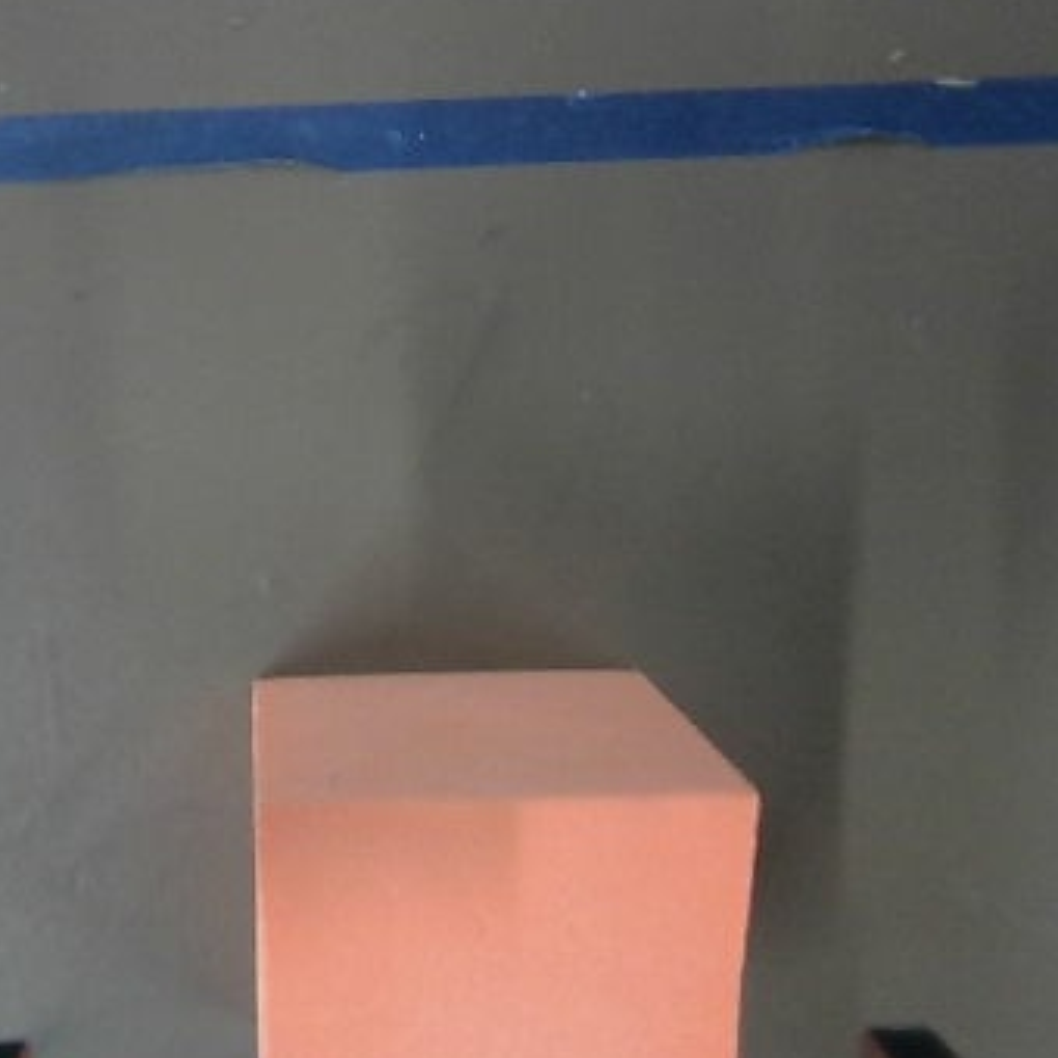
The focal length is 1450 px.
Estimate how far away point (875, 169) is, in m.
0.215
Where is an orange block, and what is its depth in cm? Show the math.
Location: (505, 857)
Edge pixels: (260, 967), (742, 958)
Size in the image = √((742 - 260)² + (967 - 958)²) = 482 px
Actual size ≈ 5.9 cm
Depth = focal length × actual size / size in the image = 1450 × 5.9 / 482 = 17.7 cm
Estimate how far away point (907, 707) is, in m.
0.230
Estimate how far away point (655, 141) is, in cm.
21.3
